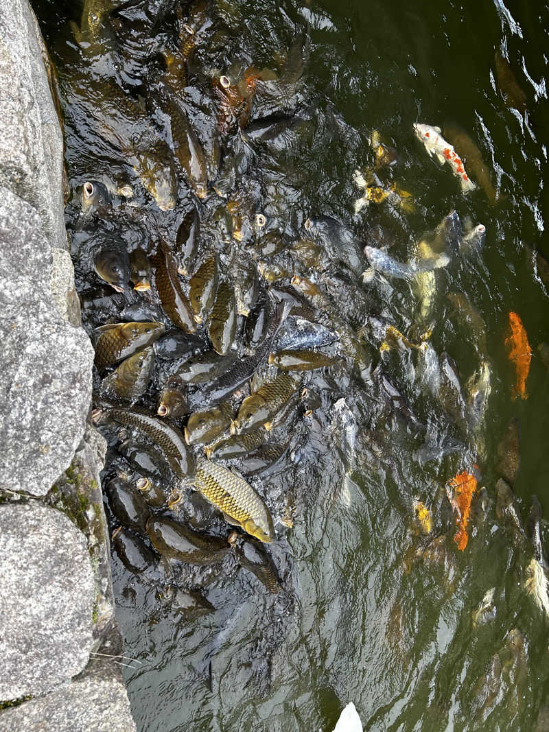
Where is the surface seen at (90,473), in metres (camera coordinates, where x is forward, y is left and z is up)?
(2.87, 0.96, -0.56)

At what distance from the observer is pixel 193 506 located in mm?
3846

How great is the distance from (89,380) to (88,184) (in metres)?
1.49

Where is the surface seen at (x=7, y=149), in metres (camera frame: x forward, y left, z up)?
(2.53, 1.23, 1.00)

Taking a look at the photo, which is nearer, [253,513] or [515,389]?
[253,513]

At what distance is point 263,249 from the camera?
4.09 m

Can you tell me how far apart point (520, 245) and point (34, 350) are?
475 cm

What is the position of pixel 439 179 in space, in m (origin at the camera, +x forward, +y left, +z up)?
(4.90, -1.48, 1.67)

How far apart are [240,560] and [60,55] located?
11.9 feet

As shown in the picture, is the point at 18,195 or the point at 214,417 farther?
the point at 214,417

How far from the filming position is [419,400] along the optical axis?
188 inches

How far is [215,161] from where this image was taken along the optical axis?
3906 mm

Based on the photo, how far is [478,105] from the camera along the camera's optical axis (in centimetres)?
511

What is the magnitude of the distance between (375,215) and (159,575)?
3248mm

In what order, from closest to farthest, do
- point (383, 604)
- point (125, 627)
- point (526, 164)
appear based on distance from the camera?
point (125, 627)
point (383, 604)
point (526, 164)

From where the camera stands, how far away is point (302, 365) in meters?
4.12

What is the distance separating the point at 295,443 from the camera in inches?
166

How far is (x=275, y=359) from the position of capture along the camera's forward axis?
407 centimetres

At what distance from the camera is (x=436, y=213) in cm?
488

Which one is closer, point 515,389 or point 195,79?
point 195,79

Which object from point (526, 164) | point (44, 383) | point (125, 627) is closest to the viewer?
point (44, 383)

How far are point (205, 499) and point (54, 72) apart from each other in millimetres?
3001

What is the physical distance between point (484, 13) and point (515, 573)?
5417 millimetres
